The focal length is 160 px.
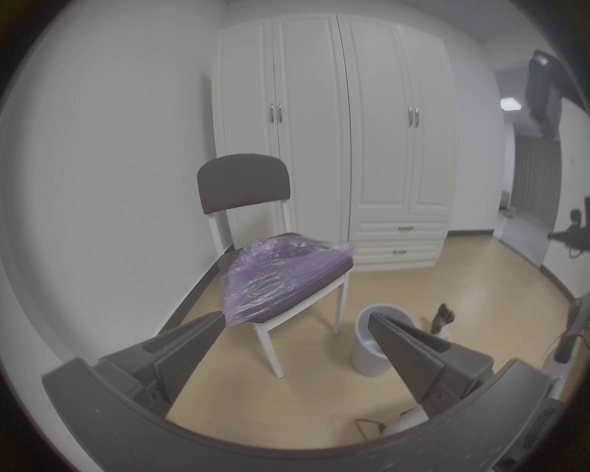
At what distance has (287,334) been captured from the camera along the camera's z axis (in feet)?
2.315

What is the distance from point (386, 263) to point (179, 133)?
1616 mm

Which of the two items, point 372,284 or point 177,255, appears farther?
point 372,284

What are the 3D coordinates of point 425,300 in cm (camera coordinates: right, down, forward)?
(79.4, 39.1, 76.0)

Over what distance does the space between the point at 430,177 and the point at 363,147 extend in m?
0.495

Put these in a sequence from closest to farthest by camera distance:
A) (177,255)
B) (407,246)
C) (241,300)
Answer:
(241,300) → (177,255) → (407,246)

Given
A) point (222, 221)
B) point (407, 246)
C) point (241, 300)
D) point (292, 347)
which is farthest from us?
point (222, 221)

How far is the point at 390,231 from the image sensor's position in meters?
0.950

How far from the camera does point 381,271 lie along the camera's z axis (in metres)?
1.085

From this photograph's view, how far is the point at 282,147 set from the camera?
31.93 inches

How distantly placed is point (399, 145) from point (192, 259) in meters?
1.452

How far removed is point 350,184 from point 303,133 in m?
0.388

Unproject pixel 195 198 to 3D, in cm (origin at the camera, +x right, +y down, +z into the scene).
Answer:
(-67.8, -26.2, 96.6)

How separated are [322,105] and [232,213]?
2.742 feet

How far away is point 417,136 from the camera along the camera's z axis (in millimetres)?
691

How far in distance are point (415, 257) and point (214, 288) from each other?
149.9cm

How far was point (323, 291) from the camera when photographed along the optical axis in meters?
0.471

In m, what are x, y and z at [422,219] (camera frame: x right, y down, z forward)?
(0.851, -0.119, 0.887)

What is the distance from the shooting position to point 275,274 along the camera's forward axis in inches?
14.67

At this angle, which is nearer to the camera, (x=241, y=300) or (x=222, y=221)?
(x=241, y=300)

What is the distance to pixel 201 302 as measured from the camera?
91.5 cm

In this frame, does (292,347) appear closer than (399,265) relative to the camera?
Yes

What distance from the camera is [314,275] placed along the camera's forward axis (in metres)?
0.402
